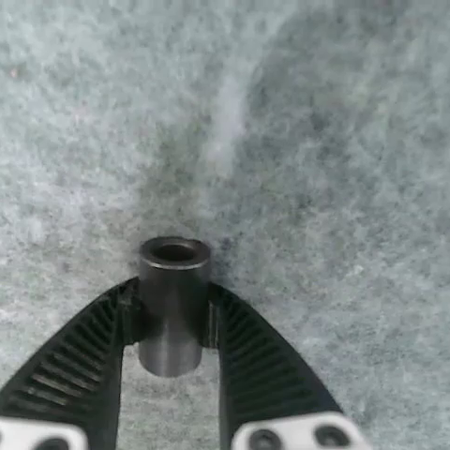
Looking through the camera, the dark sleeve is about 11.1 cm away.
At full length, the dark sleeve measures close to 3.9 cm.
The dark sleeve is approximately 1.8 cm in width.
